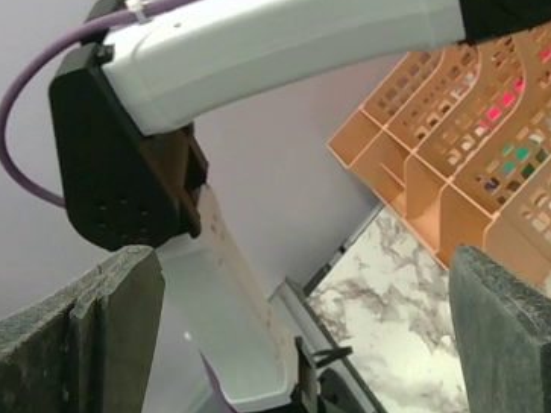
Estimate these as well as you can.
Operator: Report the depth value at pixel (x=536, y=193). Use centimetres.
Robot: Looks like 53.6 cm.
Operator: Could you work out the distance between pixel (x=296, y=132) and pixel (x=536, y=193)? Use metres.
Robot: Approximately 0.346 m.
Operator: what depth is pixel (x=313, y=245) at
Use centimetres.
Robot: Pixel (x=313, y=245) sits about 87.8 cm away.
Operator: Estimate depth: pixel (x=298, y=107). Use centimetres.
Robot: Estimated at 80.2 cm.
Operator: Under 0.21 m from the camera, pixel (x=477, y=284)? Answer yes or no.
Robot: Yes
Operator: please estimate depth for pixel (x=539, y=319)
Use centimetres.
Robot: 9.4 cm.
